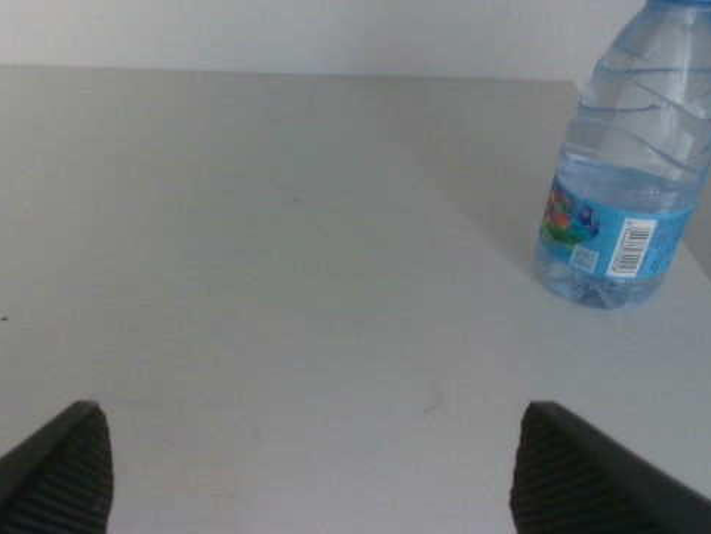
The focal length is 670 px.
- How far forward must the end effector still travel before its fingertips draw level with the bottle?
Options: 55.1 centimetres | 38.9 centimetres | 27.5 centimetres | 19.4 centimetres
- 19.4 centimetres
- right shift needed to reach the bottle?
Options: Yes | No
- Yes
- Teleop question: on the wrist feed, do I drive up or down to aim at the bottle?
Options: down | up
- up
